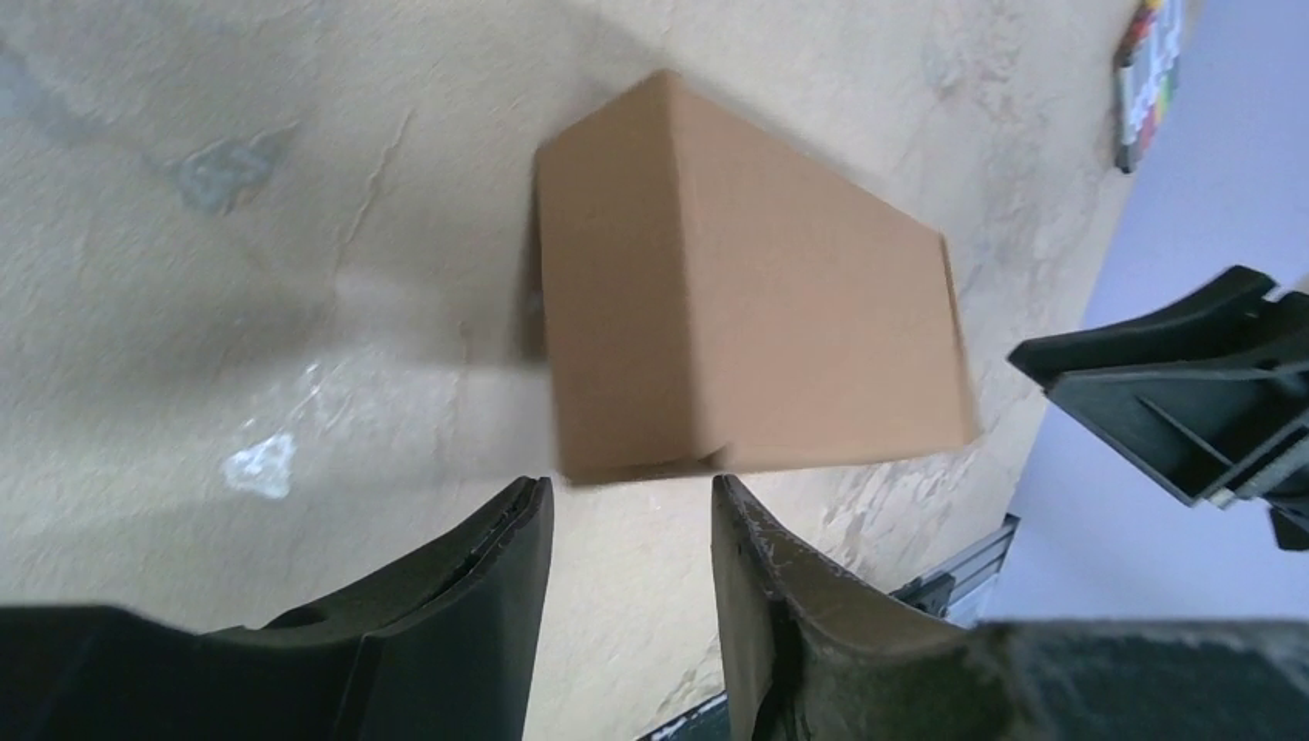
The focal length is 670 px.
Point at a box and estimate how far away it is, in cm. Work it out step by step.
Pixel: (757, 348)
Edge pixels: (742, 119), (767, 467)
Size in the image = √((767 - 742)² + (467 - 119)²) = 349 px
Real size ≈ 9.3 cm
Depth = focal length × real size / size in the image = 670 × 9.3 / 349 = 17.9 cm
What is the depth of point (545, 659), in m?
0.265
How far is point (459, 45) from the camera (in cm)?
16.1
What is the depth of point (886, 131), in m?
0.309
